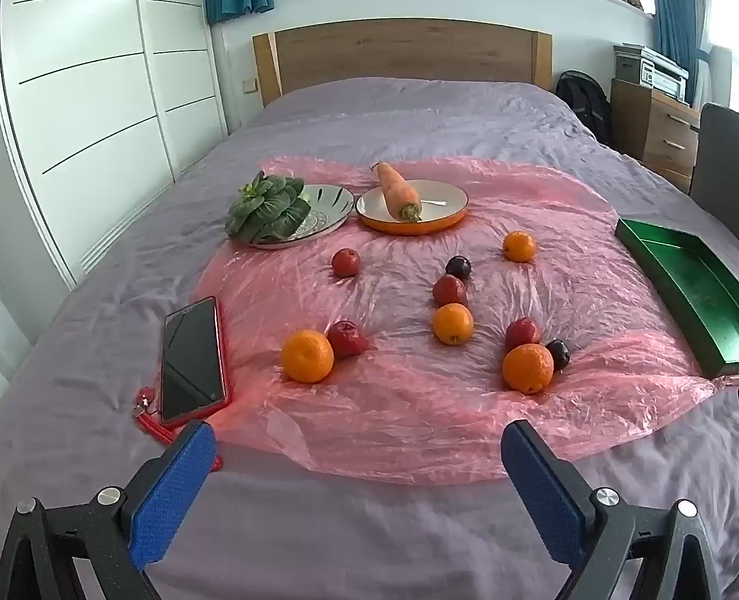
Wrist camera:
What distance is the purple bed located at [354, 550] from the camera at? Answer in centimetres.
Roughly 17.0 cm

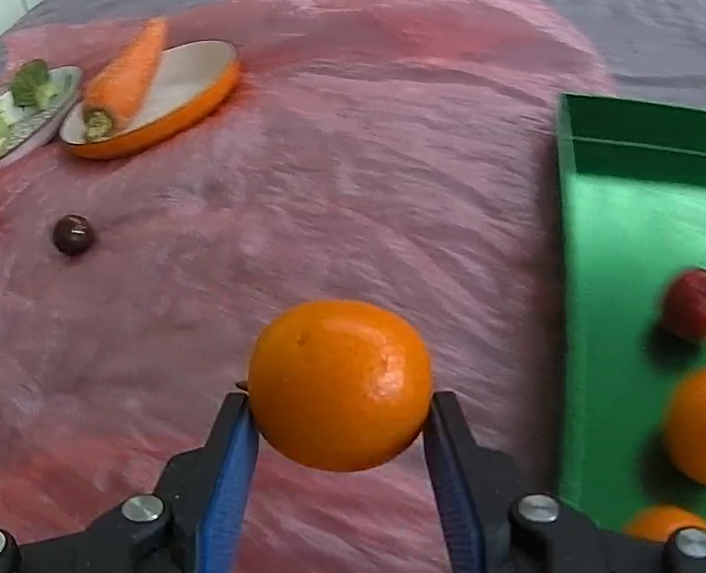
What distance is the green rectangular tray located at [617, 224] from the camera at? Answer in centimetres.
Roughly 25.8 cm

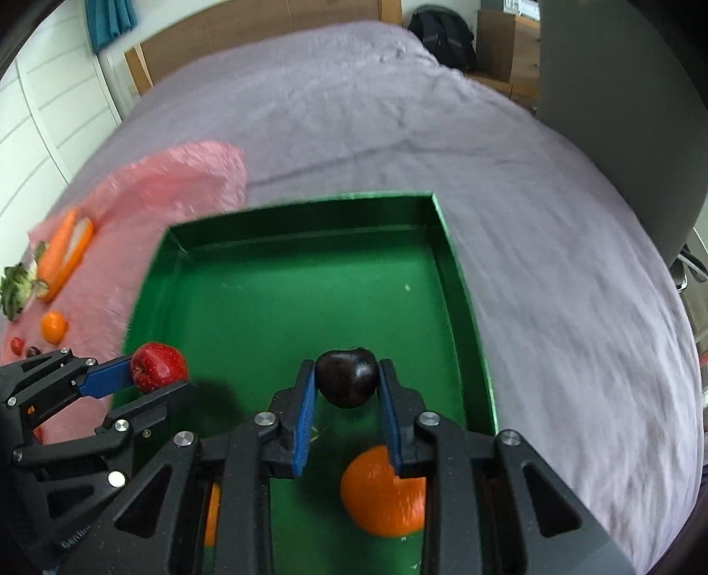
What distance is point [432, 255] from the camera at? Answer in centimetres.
Roughly 18.7 cm

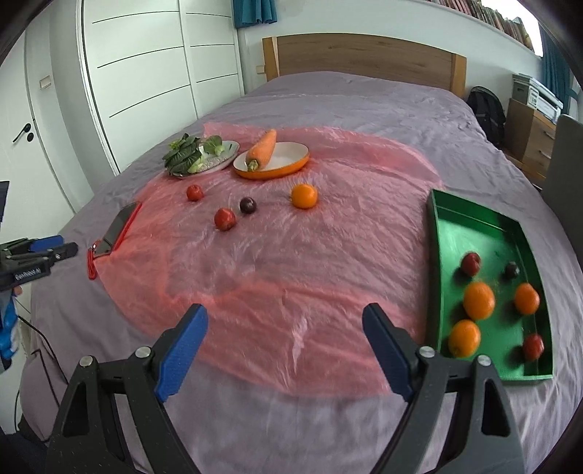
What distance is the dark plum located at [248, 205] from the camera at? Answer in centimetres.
Roughly 34.7 cm

